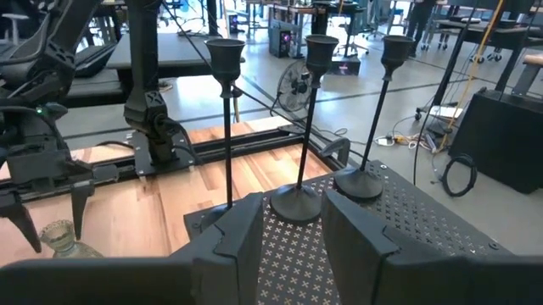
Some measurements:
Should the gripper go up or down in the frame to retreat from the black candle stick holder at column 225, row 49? Down
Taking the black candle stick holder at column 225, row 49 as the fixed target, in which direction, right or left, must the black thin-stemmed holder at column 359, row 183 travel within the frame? Left
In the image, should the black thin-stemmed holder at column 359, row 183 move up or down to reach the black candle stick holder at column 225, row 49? Up
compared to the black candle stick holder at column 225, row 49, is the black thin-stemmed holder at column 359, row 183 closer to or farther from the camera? Farther
